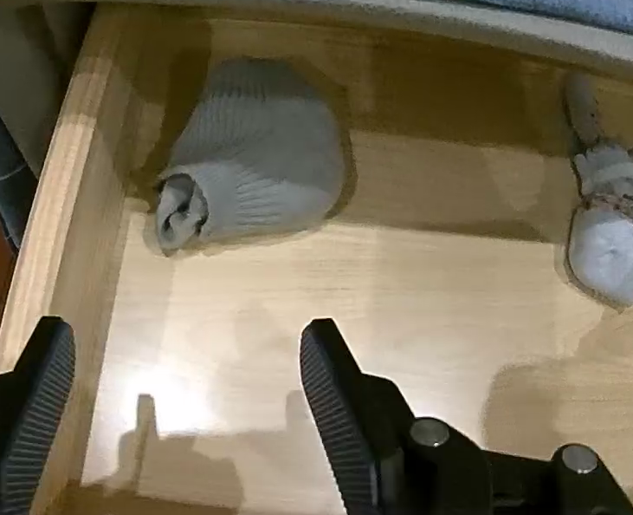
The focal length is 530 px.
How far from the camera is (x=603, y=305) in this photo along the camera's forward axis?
266 mm

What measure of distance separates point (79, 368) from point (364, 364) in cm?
12.2

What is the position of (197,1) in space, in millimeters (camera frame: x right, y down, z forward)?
(-30, -68, 128)

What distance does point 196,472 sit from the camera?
20.6 cm

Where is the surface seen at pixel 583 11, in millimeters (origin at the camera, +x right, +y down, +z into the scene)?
(87, -69, 137)

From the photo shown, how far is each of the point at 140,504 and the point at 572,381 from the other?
0.694ft

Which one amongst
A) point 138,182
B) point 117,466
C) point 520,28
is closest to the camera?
point 520,28

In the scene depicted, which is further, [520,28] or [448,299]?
[448,299]

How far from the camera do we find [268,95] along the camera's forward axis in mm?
230

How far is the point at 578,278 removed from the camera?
0.266 m

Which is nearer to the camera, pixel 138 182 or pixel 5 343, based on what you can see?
pixel 5 343

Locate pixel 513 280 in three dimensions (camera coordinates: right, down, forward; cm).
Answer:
(10.2, 1.4, 26.2)

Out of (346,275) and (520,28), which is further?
(346,275)

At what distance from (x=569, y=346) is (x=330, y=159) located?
0.158 m

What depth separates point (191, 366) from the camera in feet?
0.724

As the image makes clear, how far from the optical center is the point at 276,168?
21.5 centimetres

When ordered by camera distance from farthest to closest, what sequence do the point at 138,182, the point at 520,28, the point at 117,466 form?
1. the point at 138,182
2. the point at 117,466
3. the point at 520,28

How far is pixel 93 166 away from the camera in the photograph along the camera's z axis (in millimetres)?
179

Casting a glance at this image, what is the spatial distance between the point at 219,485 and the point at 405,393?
8.9cm

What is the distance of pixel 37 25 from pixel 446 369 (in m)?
0.225

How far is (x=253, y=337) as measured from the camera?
0.230 metres

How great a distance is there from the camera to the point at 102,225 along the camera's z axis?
200mm

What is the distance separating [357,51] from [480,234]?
0.412 ft
